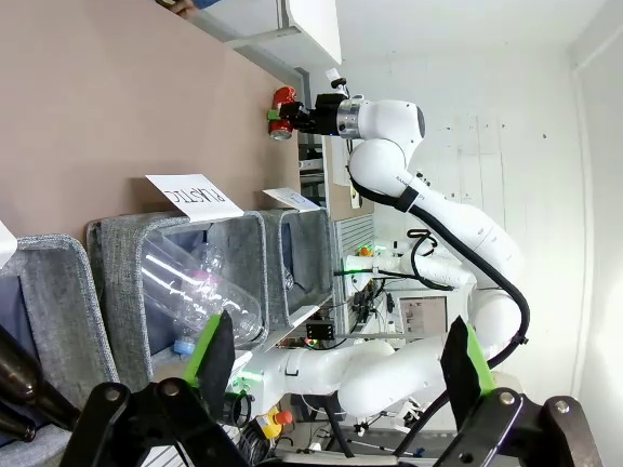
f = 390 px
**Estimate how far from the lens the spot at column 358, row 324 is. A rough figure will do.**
1.4 m

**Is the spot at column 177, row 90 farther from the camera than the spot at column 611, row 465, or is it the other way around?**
the spot at column 611, row 465

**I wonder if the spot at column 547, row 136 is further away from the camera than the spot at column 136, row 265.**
yes

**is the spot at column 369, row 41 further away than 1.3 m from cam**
yes

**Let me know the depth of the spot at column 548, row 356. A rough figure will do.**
2.3 m

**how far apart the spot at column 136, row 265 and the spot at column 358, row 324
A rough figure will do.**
1.2 m

